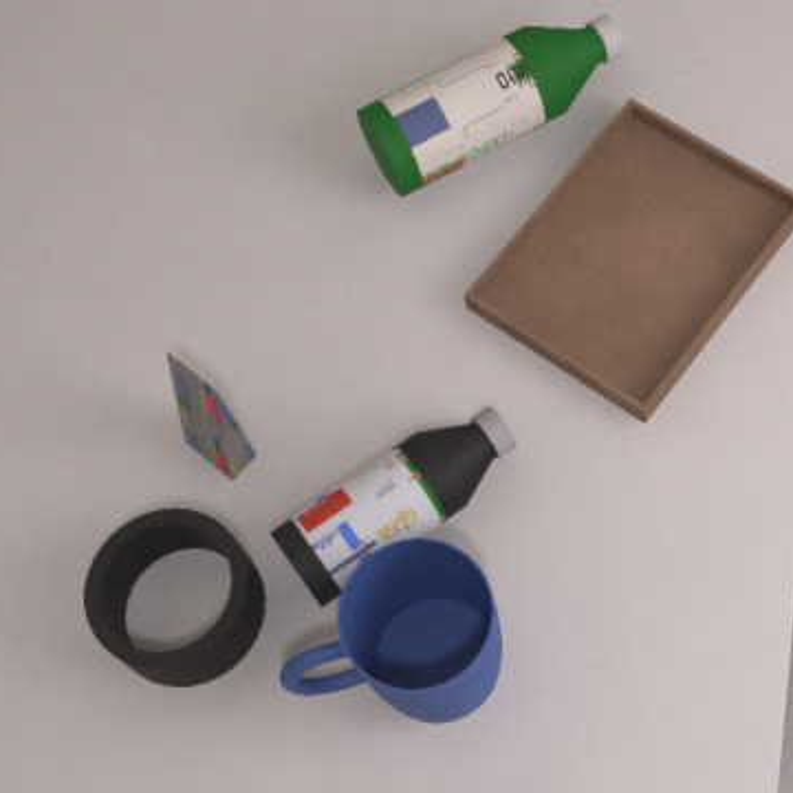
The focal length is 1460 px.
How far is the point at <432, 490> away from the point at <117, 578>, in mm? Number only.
194
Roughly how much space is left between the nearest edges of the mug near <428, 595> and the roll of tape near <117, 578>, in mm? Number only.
45
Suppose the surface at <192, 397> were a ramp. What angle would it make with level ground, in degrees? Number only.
77
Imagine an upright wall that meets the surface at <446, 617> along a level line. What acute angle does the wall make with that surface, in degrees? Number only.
90
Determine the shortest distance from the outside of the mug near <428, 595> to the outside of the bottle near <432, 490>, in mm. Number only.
21
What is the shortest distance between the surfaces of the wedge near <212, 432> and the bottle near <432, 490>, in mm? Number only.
58
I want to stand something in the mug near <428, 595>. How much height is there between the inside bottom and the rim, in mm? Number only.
98
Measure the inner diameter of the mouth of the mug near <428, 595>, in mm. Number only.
80
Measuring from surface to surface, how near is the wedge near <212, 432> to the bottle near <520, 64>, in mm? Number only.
189
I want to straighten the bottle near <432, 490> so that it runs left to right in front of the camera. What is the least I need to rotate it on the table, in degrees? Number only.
34
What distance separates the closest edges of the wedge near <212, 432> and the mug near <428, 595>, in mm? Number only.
135
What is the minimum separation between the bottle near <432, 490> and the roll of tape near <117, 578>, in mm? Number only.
18
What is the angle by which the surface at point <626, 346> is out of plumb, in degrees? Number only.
90
